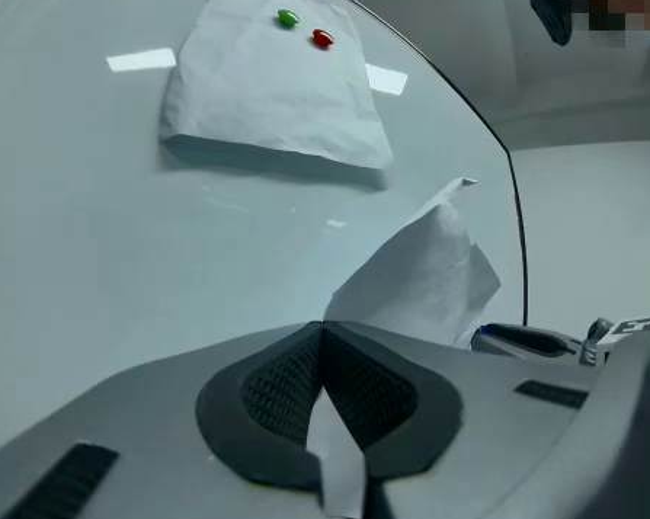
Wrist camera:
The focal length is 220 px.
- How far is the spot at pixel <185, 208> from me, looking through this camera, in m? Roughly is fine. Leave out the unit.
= 0.12
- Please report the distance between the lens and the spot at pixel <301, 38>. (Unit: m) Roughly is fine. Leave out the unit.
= 0.17
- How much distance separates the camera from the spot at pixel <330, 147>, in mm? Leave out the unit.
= 169
